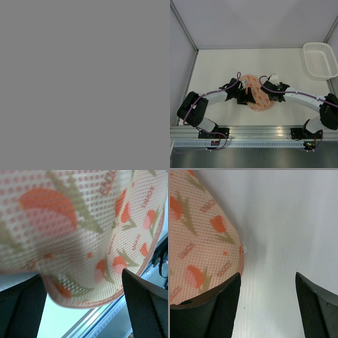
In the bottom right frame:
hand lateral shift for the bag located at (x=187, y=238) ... Left 9.0 cm.
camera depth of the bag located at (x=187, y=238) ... 15.8 cm.
